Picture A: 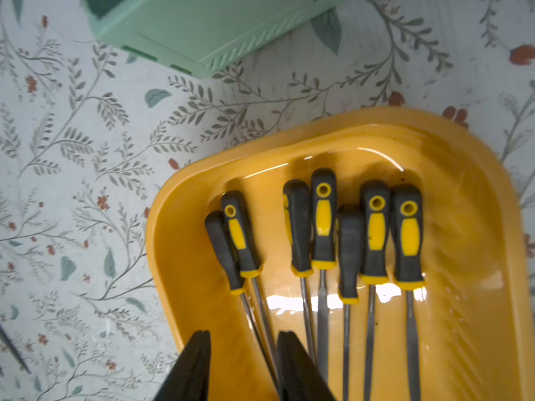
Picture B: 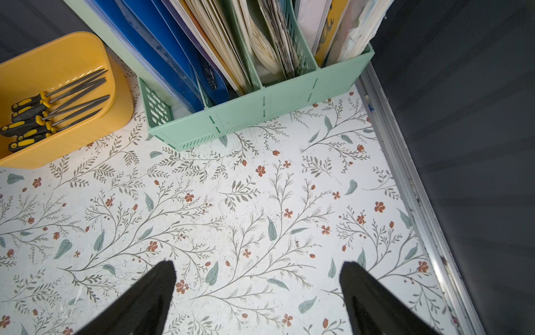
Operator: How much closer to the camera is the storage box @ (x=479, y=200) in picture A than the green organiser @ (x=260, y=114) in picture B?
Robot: 0.218 m
